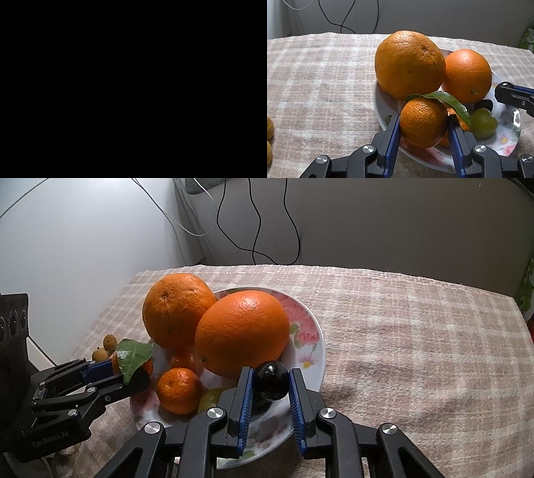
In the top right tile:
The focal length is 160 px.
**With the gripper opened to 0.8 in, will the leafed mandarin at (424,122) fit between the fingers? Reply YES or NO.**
NO

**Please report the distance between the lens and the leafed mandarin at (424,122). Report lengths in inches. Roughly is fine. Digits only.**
4

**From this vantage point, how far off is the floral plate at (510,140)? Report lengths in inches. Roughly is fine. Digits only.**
6

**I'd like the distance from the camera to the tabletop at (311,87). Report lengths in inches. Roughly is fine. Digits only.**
7

